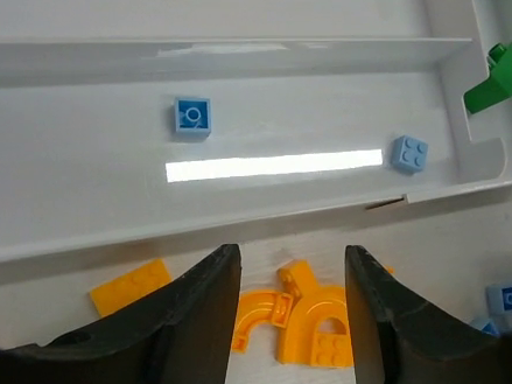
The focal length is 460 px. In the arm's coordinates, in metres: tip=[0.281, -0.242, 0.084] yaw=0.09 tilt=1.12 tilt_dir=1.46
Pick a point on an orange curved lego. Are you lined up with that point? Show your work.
Orange curved lego: pixel (262, 306)
Where the gripper would land, going straight down: (244, 267)
Error right in the picture ~ 0.007 m
Error up in the picture ~ -0.019 m
Picture right, in the arm's axes = (cos(yaw), sin(yaw)) = (cos(0.09), sin(0.09)) = (0.996, 0.090)
Picture up, in the arm's axes = (-sin(yaw), cos(yaw)) = (-0.090, 0.996)
Move = error right * picture right + error up * picture up = 0.007 * (0.996, 0.090) + (-0.019) * (-0.090, 0.996) = (0.009, -0.018) m
Target = tip + move = (0.281, -0.242) + (0.009, -0.018) = (0.290, -0.260) m
Length of the move = sqrt(0.009**2 + (-0.018)**2) = 0.02012 m
Lined up (within 0.02 m)? 0.02012 >= 0.02, so no
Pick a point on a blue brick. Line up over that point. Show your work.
Blue brick: pixel (504, 300)
Where the gripper would land, going straight down: (244, 267)
Error right in the picture ~ 0.157 m
Error up in the picture ~ -0.018 m
Picture right, in the arm's axes = (cos(yaw), sin(yaw)) = (cos(0.09), sin(0.09)) = (0.996, 0.090)
Picture up, in the arm's axes = (-sin(yaw), cos(yaw)) = (-0.090, 0.996)
Move = error right * picture right + error up * picture up = 0.157 * (0.996, 0.090) + (-0.018) * (-0.090, 0.996) = (0.158, -0.004) m
Target = tip + move = (0.281, -0.242) + (0.158, -0.004) = (0.439, -0.246) m
Length of the move = sqrt(0.158**2 + (-0.004)**2) = 0.158 m
Lined up already (within 0.02 m)? 0.158 >= 0.02, so no
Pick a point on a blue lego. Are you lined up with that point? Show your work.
Blue lego: pixel (411, 151)
Where the gripper would land, going straight down: (244, 267)
Error right in the picture ~ 0.087 m
Error up in the picture ~ 0.063 m
Picture right, in the arm's axes = (cos(yaw), sin(yaw)) = (cos(0.09), sin(0.09)) = (0.996, 0.090)
Picture up, in the arm's axes = (-sin(yaw), cos(yaw)) = (-0.090, 0.996)
Move = error right * picture right + error up * picture up = 0.087 * (0.996, 0.090) + 0.063 * (-0.090, 0.996) = (0.081, 0.071) m
Target = tip + move = (0.281, -0.242) + (0.081, 0.071) = (0.362, -0.171) m
Length of the move = sqrt(0.081**2 + 0.071**2) = 0.108 m
Lined up (within 0.02 m)? 0.108 >= 0.02, so no
